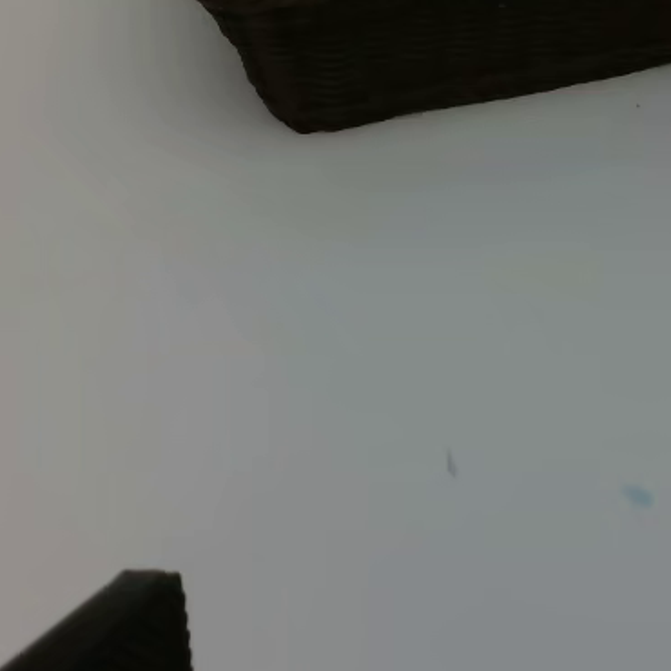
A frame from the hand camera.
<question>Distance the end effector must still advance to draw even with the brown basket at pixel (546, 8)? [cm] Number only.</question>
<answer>40.2</answer>
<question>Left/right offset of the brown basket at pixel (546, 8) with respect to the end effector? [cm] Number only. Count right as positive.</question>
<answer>2.2</answer>
